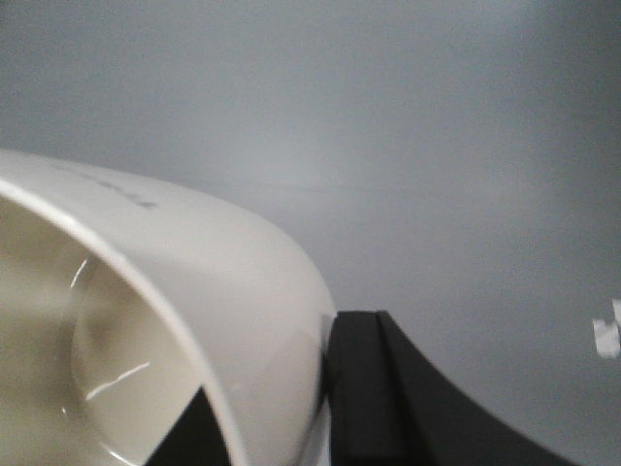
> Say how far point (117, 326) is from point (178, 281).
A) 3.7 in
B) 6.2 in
A)
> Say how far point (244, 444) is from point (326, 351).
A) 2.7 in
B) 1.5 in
B)
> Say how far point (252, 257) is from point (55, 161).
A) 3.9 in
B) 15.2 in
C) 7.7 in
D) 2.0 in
D)
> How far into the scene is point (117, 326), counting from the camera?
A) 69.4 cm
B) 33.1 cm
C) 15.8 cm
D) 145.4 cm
C)
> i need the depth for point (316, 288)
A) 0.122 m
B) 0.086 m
A)
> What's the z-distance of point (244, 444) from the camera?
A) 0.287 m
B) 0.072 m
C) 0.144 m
B)
